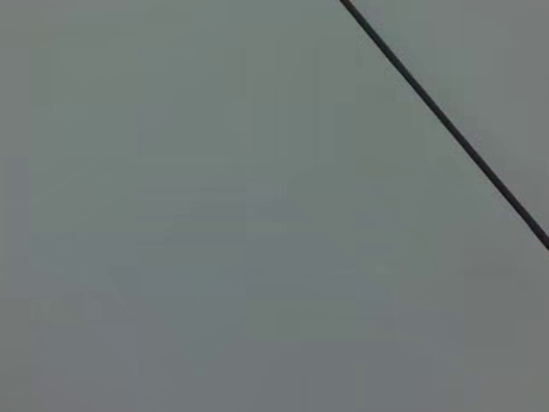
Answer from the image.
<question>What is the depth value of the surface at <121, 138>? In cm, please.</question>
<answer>51.3</answer>
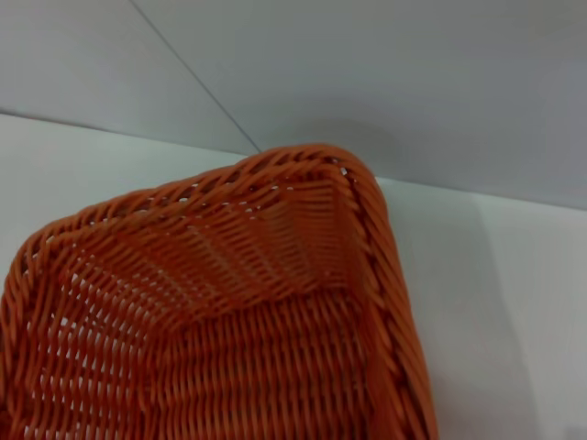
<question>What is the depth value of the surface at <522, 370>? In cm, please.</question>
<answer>27.9</answer>
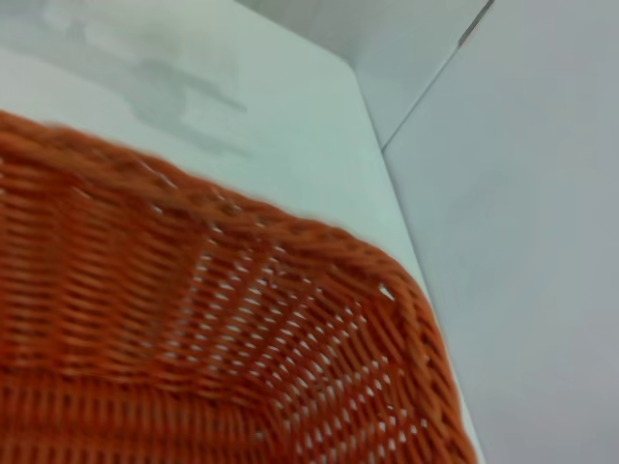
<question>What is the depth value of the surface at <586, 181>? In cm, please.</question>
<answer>32.4</answer>
